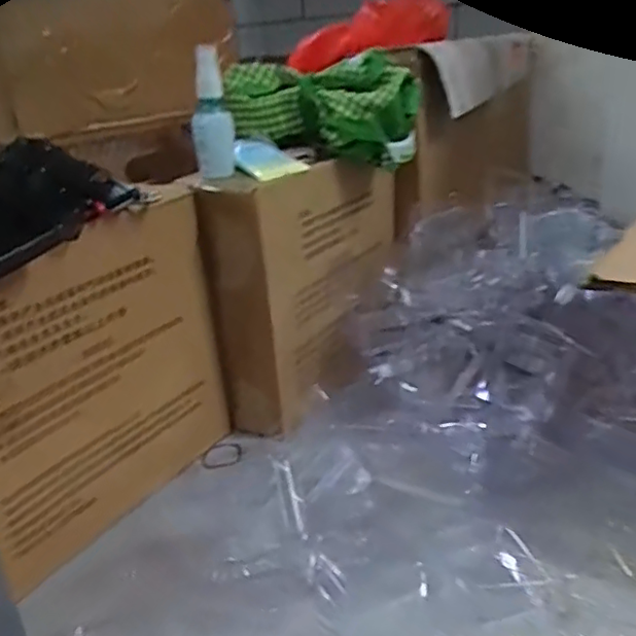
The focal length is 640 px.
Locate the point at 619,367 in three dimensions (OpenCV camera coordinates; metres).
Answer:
(0.319, 0.053, 0.681)

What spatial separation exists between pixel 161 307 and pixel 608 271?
0.392 m

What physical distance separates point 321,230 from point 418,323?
0.165 m

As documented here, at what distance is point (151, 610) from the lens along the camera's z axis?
1.618ft

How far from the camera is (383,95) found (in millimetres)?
655

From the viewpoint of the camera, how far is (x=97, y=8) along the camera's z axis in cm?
68.4

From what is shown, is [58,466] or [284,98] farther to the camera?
[284,98]

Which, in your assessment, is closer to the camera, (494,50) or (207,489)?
(207,489)

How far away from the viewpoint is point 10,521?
51.1 centimetres

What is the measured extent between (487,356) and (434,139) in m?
0.276

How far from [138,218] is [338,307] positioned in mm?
270

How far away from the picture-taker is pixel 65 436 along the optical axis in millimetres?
546

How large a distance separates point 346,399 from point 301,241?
0.181 m

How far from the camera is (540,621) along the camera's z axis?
0.464m

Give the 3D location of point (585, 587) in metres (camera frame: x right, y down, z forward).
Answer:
(0.202, 0.204, 0.487)

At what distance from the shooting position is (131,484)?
1.998 feet

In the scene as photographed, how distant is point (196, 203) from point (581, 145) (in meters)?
0.652

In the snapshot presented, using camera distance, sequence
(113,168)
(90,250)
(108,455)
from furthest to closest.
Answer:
(113,168), (108,455), (90,250)

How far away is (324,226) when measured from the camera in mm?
693

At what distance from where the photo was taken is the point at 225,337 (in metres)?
0.685

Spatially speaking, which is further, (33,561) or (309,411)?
(309,411)

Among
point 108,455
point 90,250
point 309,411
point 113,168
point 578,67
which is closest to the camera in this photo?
point 90,250

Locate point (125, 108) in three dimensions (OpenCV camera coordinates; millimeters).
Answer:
(-234, -254, 779)
